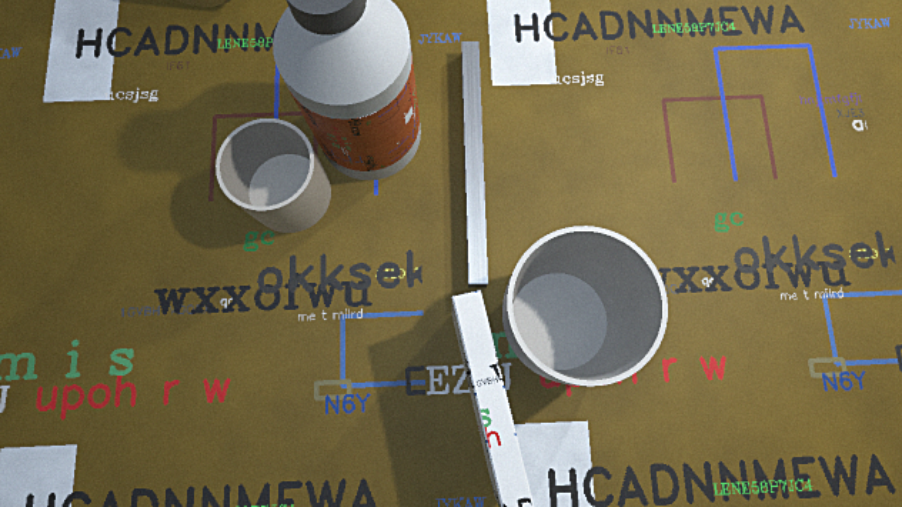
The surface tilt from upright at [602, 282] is 9°.
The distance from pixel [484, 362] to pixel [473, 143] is 13.4 centimeters.
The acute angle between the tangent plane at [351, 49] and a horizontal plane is 58°.
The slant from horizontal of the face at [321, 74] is 58°.
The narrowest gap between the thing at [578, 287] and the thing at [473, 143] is 1.2 centimeters.
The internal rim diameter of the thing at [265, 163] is 4.5 centimeters.
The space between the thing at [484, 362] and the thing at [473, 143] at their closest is 1.2 centimeters.
